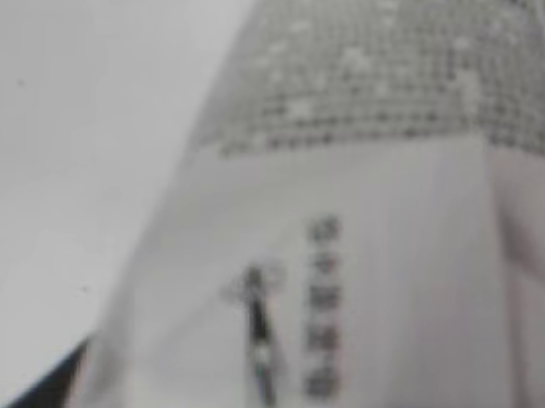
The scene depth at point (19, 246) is 0.173m.
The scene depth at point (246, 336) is 0.065m.
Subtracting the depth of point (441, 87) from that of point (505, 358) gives -0.024m.
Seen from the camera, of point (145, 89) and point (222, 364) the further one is point (145, 89).
